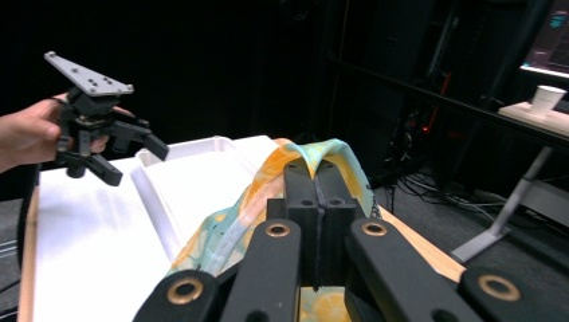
[request] Please report the distance between the lens and the paper cup seen at 548,101.
[reply] 3.3 feet.
[request] Please report the distance between the lens and the surface at 183,101.
[reply] 4.4 feet.
[request] Please report the distance between the lens and the surface at 489,136.
[reply] 5.7 feet.
